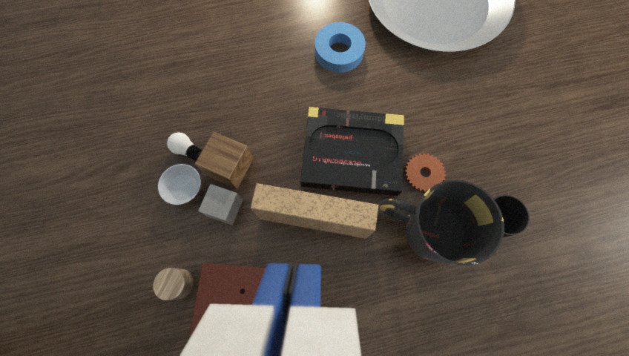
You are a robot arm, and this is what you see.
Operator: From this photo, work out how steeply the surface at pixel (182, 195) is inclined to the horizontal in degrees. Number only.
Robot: 0
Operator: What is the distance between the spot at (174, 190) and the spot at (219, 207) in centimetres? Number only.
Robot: 7.9
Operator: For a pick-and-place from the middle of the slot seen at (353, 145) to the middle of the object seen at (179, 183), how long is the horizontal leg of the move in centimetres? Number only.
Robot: 22.2
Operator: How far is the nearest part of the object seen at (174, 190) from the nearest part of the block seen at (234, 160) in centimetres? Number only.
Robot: 0.5
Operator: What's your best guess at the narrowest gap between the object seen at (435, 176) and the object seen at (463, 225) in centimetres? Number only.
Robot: 1.4
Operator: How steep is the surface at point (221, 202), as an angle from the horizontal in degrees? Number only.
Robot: 0
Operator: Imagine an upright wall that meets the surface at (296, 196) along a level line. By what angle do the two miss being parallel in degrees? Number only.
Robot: 90
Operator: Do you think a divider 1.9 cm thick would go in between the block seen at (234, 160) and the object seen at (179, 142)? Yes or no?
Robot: No.
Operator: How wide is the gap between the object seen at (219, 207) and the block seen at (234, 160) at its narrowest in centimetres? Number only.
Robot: 1.0
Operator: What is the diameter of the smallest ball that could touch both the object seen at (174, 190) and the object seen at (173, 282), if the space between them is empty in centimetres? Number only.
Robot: 7.5
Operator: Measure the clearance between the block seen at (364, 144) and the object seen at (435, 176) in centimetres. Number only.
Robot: 0.7
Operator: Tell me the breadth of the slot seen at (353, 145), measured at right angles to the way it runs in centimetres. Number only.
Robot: 5.2
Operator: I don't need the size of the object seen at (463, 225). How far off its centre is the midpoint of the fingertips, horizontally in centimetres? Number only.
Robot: 16.9
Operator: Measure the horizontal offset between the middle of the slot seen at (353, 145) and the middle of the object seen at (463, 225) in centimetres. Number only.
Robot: 14.5
